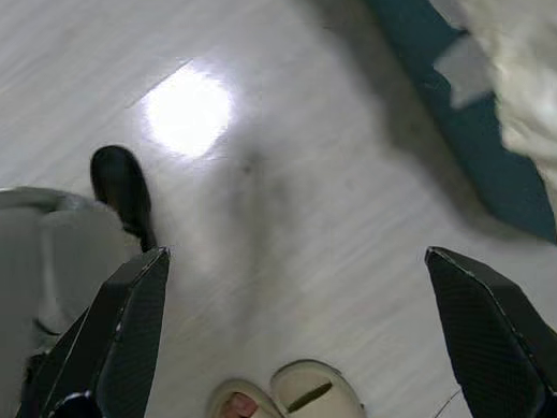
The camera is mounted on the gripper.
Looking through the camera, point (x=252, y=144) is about 64 centimeters away.
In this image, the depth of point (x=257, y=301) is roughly 67 centimeters.
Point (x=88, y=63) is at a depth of 59 centimeters.
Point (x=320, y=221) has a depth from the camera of 68 centimeters.
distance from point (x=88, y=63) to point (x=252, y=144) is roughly 26 centimeters
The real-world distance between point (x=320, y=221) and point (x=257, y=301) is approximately 16 centimeters.
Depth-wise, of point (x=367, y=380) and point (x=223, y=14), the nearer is point (x=223, y=14).
